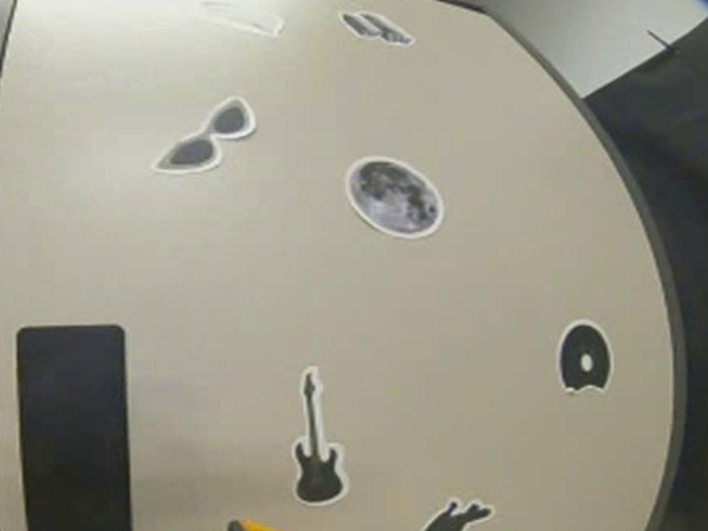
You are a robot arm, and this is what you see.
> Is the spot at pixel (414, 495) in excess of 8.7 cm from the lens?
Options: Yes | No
Yes
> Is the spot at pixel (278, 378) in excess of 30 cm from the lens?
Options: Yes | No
No
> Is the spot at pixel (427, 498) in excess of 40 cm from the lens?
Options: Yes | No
No
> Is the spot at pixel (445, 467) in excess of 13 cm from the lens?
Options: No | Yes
Yes
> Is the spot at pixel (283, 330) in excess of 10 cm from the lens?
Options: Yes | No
Yes
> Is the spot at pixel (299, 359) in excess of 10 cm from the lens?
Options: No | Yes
Yes
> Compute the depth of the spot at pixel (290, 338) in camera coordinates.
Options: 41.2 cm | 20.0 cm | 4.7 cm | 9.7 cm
20.0 cm
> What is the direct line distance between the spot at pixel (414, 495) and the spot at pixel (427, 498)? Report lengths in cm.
0.8 cm
